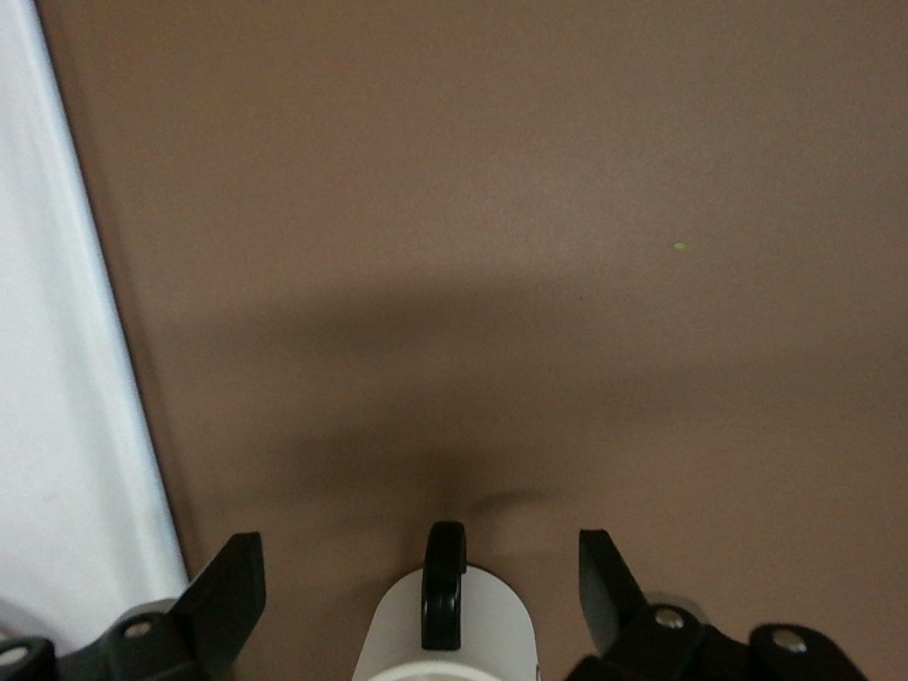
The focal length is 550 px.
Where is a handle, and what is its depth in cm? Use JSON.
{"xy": [443, 582], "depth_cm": 23.7}
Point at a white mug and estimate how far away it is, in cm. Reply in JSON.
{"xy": [451, 639], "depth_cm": 23.2}
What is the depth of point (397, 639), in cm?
25.0
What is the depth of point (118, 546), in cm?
31.0
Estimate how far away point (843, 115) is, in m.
0.255
